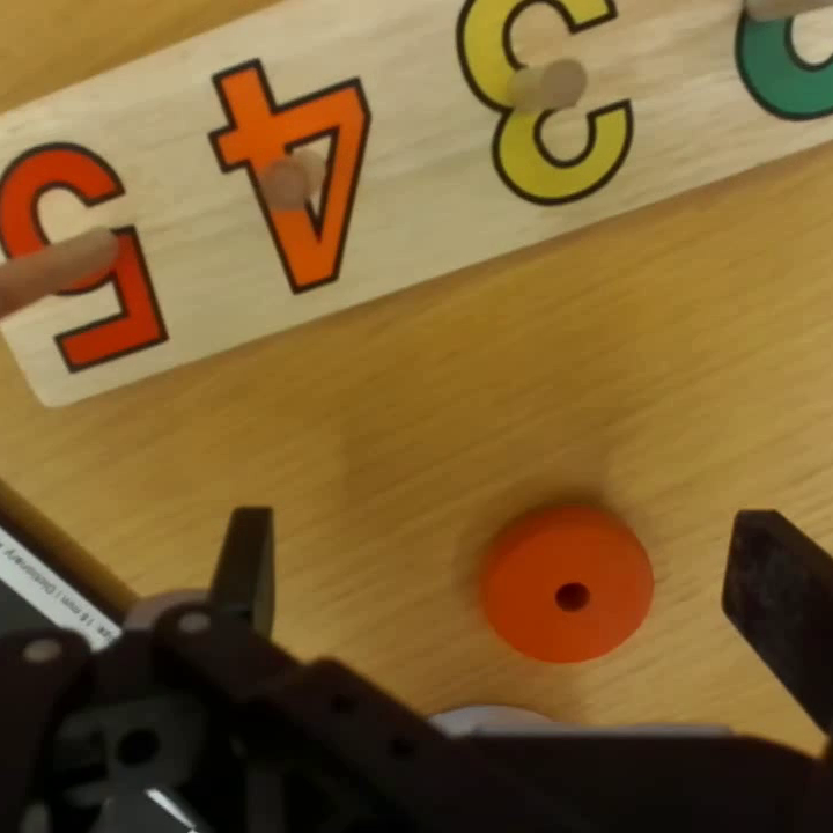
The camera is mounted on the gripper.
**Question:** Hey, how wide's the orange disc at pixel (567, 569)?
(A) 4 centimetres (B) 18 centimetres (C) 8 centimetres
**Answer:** (A) 4 centimetres

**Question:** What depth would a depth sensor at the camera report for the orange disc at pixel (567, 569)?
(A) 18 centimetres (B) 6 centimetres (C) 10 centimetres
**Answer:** (A) 18 centimetres

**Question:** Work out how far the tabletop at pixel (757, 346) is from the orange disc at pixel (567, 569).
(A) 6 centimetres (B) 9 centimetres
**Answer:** (A) 6 centimetres

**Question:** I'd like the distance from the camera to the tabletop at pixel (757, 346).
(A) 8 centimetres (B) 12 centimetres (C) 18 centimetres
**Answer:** (C) 18 centimetres

